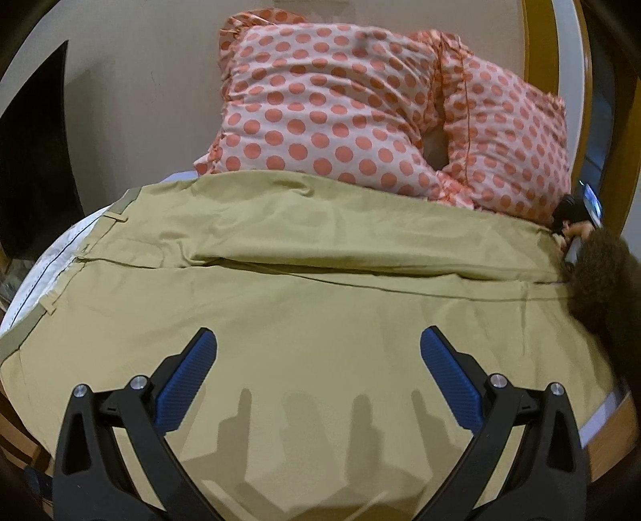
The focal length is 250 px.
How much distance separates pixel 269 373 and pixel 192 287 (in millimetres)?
104

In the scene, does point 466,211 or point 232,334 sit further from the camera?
point 466,211

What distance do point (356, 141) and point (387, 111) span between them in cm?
11.8

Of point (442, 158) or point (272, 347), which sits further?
point (442, 158)

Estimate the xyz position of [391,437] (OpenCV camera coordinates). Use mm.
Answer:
(42, 101, 112)

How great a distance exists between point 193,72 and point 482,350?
2.391 feet

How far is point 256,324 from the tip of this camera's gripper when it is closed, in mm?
64

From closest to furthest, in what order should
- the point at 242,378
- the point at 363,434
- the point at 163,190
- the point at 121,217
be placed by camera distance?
the point at 363,434 → the point at 242,378 → the point at 121,217 → the point at 163,190

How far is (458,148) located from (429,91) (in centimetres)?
14.2

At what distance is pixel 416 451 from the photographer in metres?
0.10

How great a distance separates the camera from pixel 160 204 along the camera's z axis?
0.32m

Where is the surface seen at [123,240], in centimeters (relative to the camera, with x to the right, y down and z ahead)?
(-23.5, -2.6, 22.6)

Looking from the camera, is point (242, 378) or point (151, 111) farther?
point (151, 111)

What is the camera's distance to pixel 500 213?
0.40 meters

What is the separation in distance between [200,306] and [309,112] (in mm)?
336

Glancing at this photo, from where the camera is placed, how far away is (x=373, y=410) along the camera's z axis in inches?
4.98

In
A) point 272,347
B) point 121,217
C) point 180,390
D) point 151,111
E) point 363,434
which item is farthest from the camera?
point 151,111

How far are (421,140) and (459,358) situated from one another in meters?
0.52

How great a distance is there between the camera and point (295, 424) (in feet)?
0.39

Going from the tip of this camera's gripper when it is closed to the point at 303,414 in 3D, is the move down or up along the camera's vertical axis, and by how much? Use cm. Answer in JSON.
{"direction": "down", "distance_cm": 5.3}

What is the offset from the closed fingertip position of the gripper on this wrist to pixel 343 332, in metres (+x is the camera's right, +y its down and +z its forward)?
(0.017, 0.016, 0.043)

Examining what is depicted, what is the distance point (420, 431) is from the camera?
11.3 cm

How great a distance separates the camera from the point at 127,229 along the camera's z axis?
24.8cm

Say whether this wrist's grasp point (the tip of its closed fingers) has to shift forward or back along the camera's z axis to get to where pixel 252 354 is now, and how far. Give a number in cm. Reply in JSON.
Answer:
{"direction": "forward", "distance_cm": 2.3}

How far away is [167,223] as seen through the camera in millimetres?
256

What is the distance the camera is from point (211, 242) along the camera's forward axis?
22.9cm

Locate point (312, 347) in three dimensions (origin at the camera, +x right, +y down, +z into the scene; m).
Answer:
(-0.005, 0.059, 0.163)
